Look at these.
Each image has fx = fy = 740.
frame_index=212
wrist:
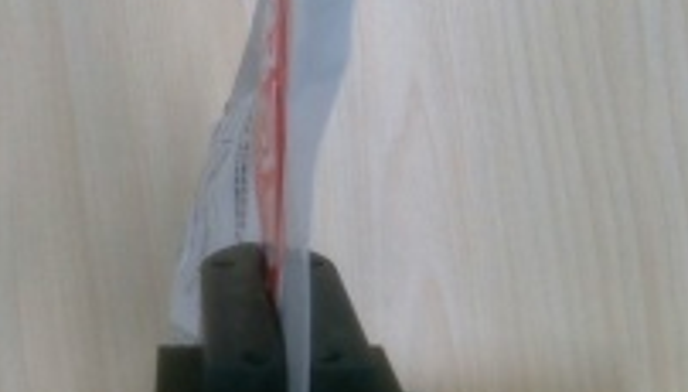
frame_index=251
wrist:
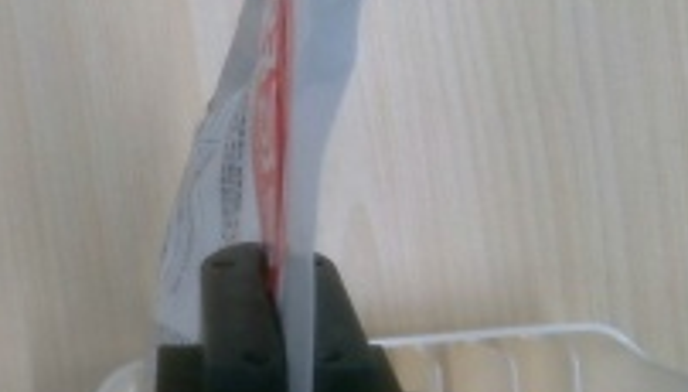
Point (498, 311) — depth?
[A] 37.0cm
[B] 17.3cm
A
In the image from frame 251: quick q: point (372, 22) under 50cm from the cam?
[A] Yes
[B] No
A
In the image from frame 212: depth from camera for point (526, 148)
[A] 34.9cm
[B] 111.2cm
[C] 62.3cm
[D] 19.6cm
A
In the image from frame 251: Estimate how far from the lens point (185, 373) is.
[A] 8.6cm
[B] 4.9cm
A
